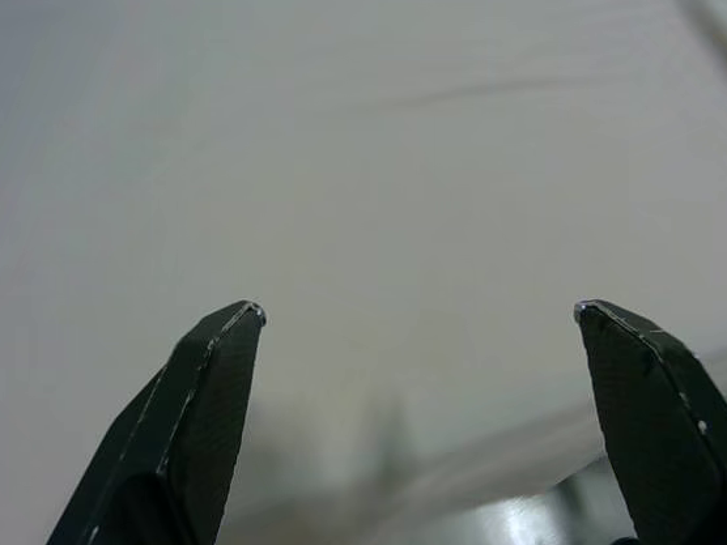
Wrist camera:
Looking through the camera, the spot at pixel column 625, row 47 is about 376 millimetres away.
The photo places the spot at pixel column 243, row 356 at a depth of 99 millimetres.
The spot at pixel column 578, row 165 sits 346 millimetres from the camera.
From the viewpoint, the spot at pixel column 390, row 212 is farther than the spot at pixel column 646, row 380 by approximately 271 millimetres.
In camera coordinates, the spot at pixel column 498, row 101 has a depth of 374 millimetres.
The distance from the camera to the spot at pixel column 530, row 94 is 373 millimetres.
